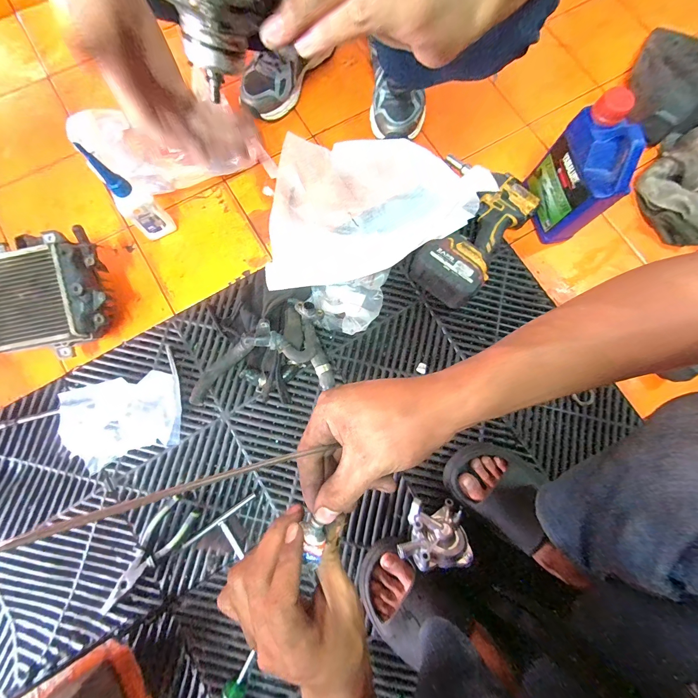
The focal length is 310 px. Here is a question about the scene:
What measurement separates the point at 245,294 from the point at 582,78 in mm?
864

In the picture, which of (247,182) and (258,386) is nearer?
(258,386)

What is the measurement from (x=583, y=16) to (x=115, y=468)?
1.299m

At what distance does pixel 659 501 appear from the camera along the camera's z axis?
18.9 cm

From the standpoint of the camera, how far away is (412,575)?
445mm

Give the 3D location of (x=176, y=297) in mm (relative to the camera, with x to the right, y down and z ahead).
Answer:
(-312, -94, 562)

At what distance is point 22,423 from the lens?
0.511 metres

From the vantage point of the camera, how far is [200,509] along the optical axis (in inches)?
19.64

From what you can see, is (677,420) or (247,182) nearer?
(677,420)

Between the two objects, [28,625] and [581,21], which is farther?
[581,21]

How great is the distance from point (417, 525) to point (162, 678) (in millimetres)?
439

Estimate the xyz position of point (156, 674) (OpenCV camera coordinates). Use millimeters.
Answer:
(-285, 482, 459)

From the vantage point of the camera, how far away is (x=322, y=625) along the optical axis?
0.202 meters

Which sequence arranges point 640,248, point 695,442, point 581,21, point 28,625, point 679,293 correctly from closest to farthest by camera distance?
point 695,442 < point 679,293 < point 28,625 < point 640,248 < point 581,21

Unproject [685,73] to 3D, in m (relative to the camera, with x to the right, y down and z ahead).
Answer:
(0.691, -0.566, 0.637)

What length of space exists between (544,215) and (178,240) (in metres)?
0.678

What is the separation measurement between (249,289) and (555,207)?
1.813ft

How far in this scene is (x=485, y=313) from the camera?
575mm

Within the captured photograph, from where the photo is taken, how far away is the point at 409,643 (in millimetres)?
413

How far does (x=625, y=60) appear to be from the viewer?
659 millimetres

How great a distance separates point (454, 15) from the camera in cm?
19.0

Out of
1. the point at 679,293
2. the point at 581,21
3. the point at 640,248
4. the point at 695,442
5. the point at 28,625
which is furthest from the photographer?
the point at 581,21

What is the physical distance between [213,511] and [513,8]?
681 mm
